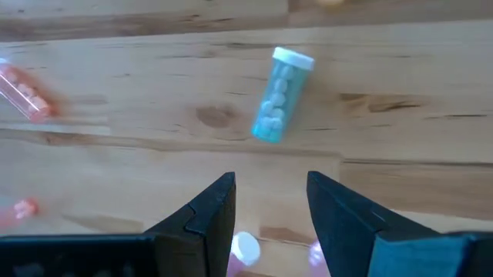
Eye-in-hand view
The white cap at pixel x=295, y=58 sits 3.7 inches from the gripper's fingertips.
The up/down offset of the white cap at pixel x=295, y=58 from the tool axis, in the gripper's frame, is 1.9 inches up.
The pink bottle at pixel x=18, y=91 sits 11.1 inches from the gripper's fingertips.
